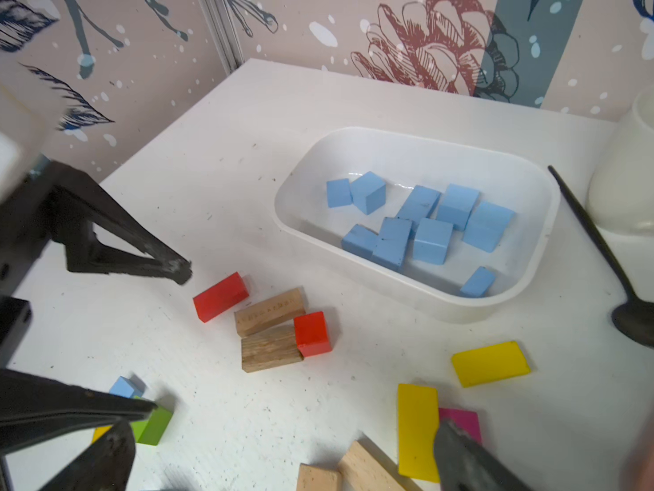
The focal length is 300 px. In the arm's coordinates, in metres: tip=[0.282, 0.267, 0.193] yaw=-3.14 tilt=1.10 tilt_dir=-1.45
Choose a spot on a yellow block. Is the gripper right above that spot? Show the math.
Yellow block: at (418, 399)
Going straight down, the gripper lands at: (333, 469)
Gap right in the image: about 0.068 m
Gap up in the image: about 0.042 m
Image right, in the arm's axes = (cos(yaw), sin(yaw)) = (cos(-3.14), sin(-3.14)) = (-1.000, -0.002)
Image up, in the arm's axes = (-sin(yaw), cos(yaw)) = (0.002, -1.000)
Move = gap right * image right + gap up * image up = 0.068 * (-1.000, -0.002) + 0.042 * (0.002, -1.000) = (-0.068, -0.042) m
New position = tip + move = (0.282, 0.267) + (-0.068, -0.042) = (0.214, 0.225) m
Distance to move = sqrt((-0.068)^2 + (-0.042)^2) = 0.080 m
Lined up (within 0.02 m)? 0.080 >= 0.02, so no
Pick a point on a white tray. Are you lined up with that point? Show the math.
White tray: at (409, 160)
Going straight down, the gripper lands at: (333, 469)
Gap right in the image: about 0.113 m
Gap up in the image: about 0.281 m
Image right, in the arm's axes = (cos(yaw), sin(yaw)) = (cos(-3.14), sin(-3.14)) = (-1.000, -0.002)
Image up, in the arm's axes = (-sin(yaw), cos(yaw)) = (0.002, -1.000)
Move = gap right * image right + gap up * image up = 0.113 * (-1.000, -0.002) + 0.281 * (0.002, -1.000) = (-0.112, -0.281) m
New position = tip + move = (0.282, 0.267) + (-0.112, -0.281) = (0.170, -0.014) m
Distance to move = sqrt((-0.112)^2 + (-0.281)^2) = 0.302 m
Lined up (within 0.02 m)? 0.302 >= 0.02, so no
